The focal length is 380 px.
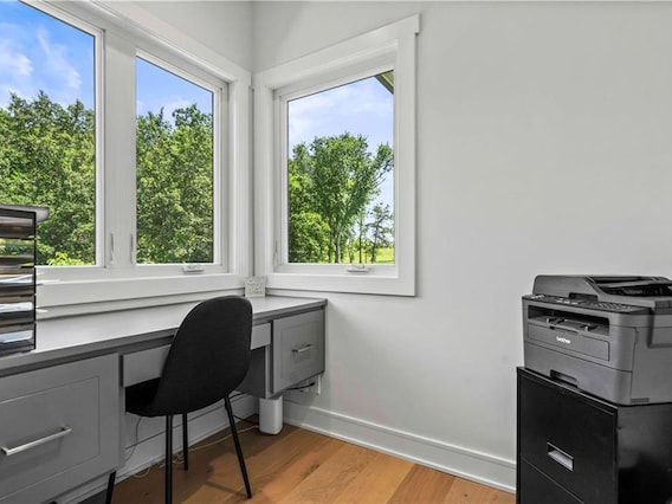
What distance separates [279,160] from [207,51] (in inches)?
29.5

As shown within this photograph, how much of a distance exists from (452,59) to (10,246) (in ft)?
6.25

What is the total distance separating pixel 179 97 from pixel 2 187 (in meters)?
1.04

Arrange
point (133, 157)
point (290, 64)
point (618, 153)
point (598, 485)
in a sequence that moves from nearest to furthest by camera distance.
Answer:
1. point (598, 485)
2. point (618, 153)
3. point (133, 157)
4. point (290, 64)

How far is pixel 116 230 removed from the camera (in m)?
1.82

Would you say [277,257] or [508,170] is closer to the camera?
[508,170]

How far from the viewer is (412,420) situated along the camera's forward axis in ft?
6.49

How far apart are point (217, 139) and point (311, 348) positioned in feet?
4.71

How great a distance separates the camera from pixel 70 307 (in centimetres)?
156

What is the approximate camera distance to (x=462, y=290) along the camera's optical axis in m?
1.84

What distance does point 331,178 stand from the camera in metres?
2.38

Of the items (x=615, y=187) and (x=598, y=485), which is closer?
(x=598, y=485)

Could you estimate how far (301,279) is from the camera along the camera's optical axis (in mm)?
2327

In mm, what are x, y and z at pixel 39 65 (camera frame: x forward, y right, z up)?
(1560, -1256, 789)

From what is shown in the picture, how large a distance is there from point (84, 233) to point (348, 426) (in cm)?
170

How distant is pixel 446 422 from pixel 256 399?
1.23m

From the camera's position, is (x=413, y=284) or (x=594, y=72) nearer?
(x=594, y=72)

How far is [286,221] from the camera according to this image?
8.36 ft

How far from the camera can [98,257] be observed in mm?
1773

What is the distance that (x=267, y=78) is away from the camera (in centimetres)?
244

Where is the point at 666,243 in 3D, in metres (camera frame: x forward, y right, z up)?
(1.43, 1.19, 0.03)

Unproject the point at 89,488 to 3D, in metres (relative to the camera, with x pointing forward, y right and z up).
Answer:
(1.60, -1.07, -1.02)

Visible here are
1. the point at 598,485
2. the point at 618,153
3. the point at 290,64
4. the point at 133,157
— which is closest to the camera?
the point at 598,485
